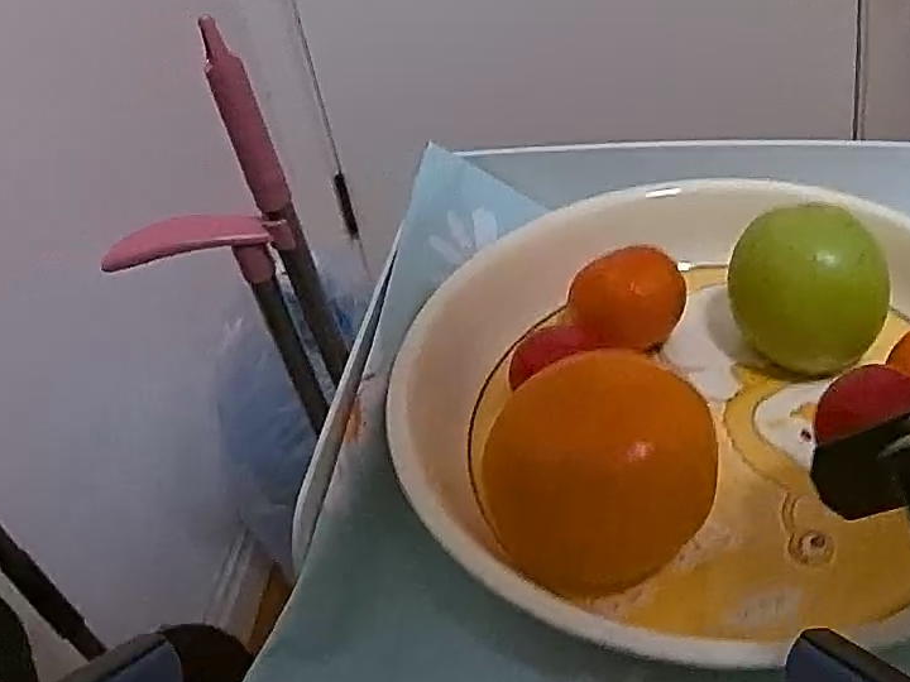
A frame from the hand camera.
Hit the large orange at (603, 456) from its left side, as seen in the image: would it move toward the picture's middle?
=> no
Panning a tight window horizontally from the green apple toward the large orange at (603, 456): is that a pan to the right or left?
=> left
